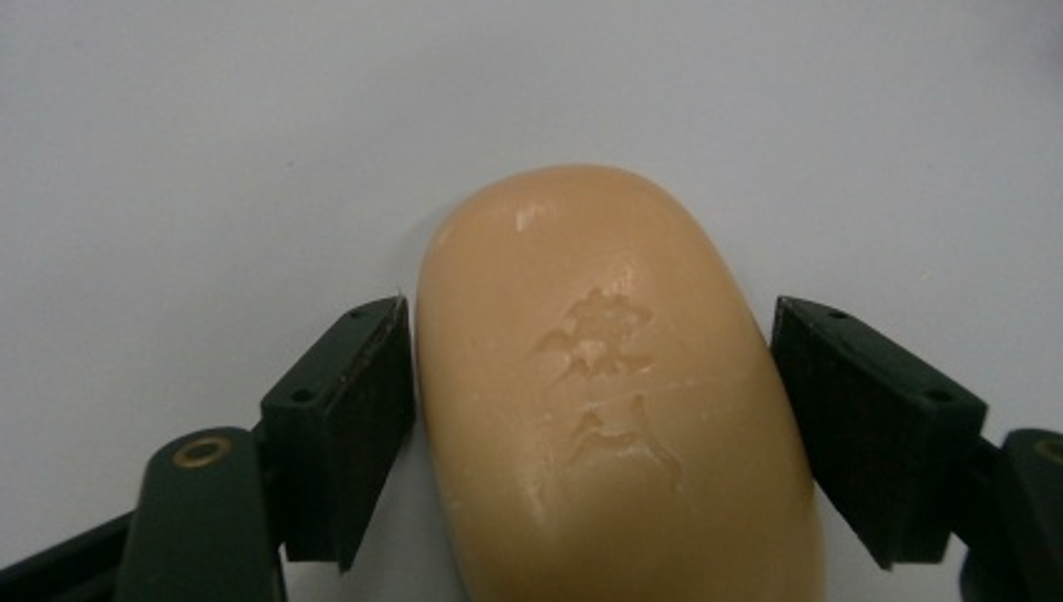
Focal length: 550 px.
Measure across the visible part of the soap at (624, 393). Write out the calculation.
Physical span ≈ 5.0 cm
Edges: (428, 426), (774, 369)
Apparent span = √((774 − 428)² + (426 − 369)²) = 351 px
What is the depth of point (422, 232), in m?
0.12
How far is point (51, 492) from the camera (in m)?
0.10
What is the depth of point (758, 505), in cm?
6.8
